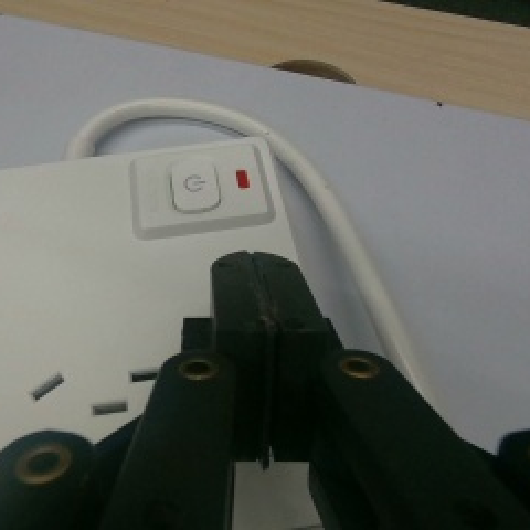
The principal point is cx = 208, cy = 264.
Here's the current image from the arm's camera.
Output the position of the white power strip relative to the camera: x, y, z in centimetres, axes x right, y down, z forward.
(-2.7, -1.0, 13.2)
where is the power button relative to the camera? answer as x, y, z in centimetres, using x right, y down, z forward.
(-0.4, -2.3, 13.5)
